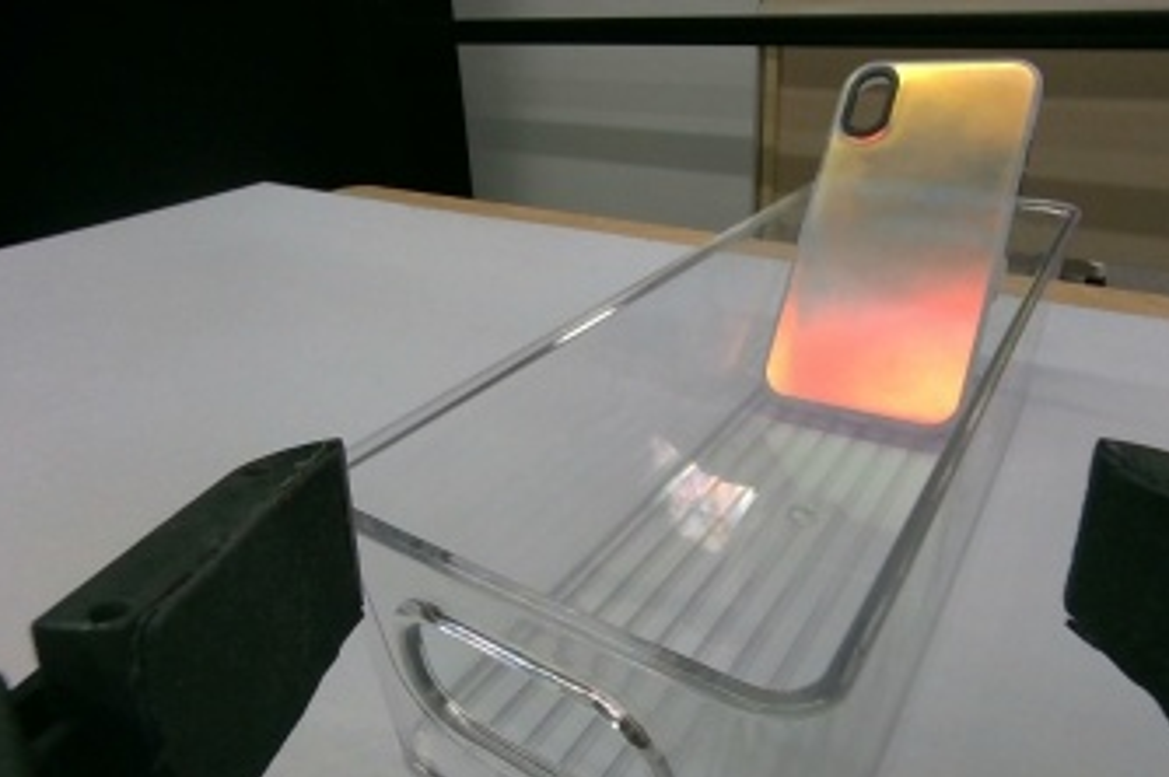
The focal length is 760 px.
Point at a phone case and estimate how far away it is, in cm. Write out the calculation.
Pixel: (908, 236)
Endpoints: (862, 409), (946, 63)
Span in the image = sqrt((946 - 862)^2 + (409 - 63)^2) = 356 px
Physical span ≈ 13.9 cm
Depth = focal length * physical span / span in the image = 760 * 13.9 / 356 = 29.7 cm
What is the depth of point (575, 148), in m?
1.683
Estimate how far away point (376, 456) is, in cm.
14.7
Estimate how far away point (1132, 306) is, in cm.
42.4
